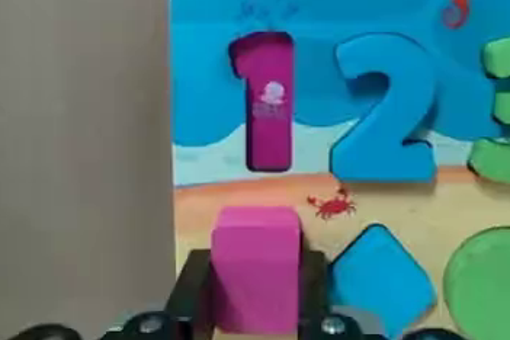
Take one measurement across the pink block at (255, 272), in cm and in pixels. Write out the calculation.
Actual span ~ 3.4 cm
Endpoints: (255, 207), (255, 334)
Apparent span = 334 - 207 = 127 px
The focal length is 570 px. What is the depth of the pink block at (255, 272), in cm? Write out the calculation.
Distance from the camera = focal length * actual span / apparent span = 570 * 3.4 / 127 = 15.3 cm
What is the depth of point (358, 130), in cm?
14.8
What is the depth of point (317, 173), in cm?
15.4
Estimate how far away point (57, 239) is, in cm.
16.6
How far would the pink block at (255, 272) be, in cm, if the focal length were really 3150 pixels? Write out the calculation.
Distance from the camera = focal length * actual span / apparent span = 3150 * 3.4 / 127 = 84.3 cm
